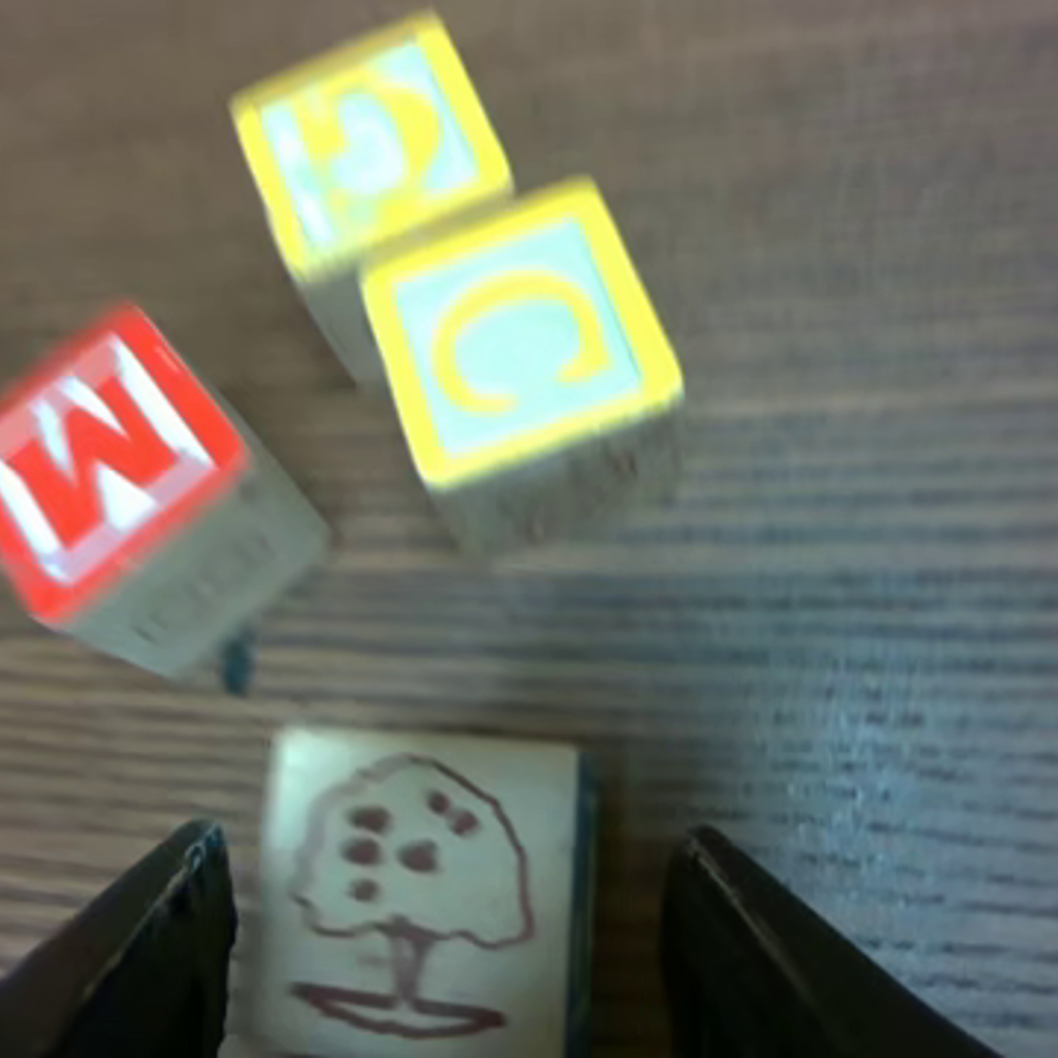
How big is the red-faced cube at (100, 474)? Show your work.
Physical size ≈ 4.1 cm
Edge pixels: (23, 383), (233, 632)
Size in pixels = √((233 − 23)² + (632 − 383)²) = 326 px
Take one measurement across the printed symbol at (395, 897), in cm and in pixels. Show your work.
Physical size ≈ 2.2 cm
Edge pixels: (292, 897), (527, 897)
Size in pixels = 527 − 292 = 235 px
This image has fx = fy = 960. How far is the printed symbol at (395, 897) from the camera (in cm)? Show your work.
Depth = focal length × physical size ÷ size in pixels = 960 × 2.2 ÷ 235 = 9.0 cm
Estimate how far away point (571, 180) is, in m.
0.145
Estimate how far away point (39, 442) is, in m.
0.112
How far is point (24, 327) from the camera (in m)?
0.158
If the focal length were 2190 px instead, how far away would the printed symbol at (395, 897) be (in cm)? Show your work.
Depth = focal length × physical size ÷ size in pixels = 2190 × 2.2 ÷ 235 = 20.5 cm
